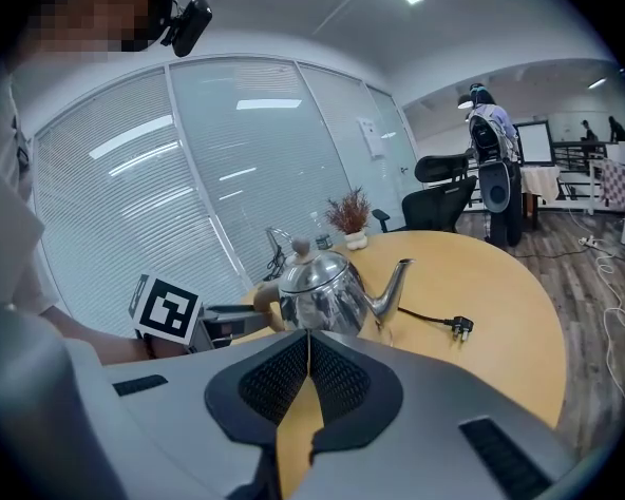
Give a pixel on a kettle, and its distance along the optical axis in m.
<323, 292>, 0.17 m

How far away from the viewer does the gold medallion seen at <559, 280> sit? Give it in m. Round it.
I'd need a view that shows the gold medallion, and this one doesn't.

